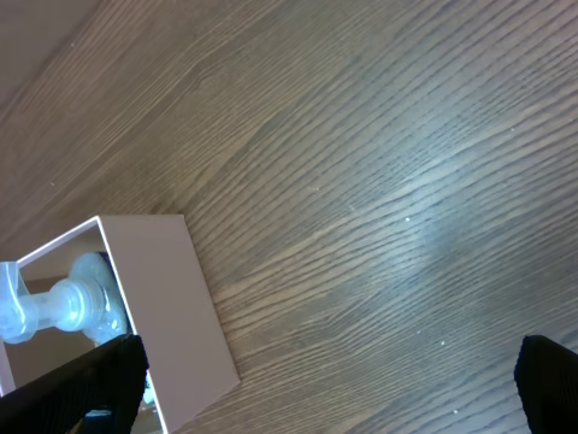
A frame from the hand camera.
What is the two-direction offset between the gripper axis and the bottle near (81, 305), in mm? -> Move the gripper 192 millimeters to the left and 119 millimeters down.
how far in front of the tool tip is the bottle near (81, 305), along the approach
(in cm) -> That'd be 17.3 centimeters.
